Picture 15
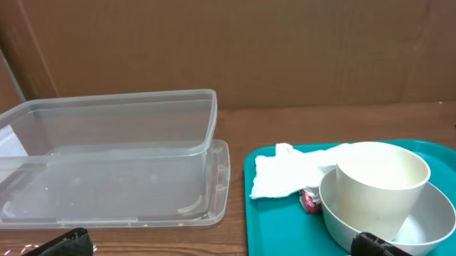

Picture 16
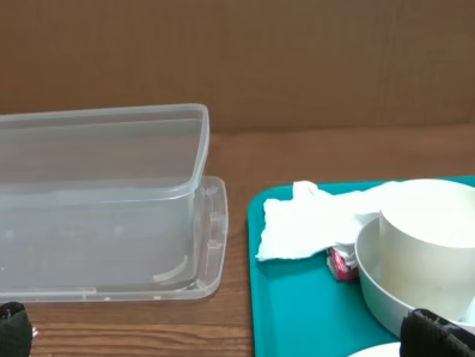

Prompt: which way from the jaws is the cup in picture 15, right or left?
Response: right

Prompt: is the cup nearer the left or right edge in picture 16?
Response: right

